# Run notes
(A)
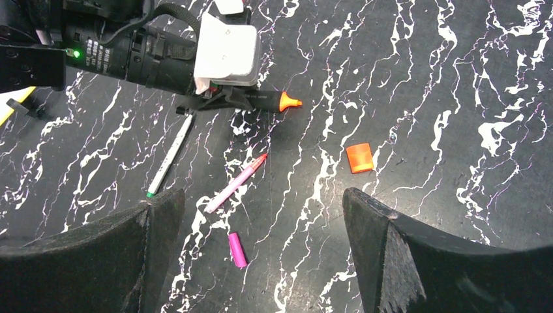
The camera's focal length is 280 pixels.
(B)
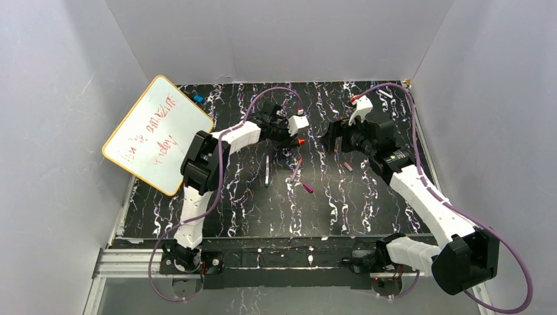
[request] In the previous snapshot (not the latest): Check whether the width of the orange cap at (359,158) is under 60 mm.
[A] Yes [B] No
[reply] A
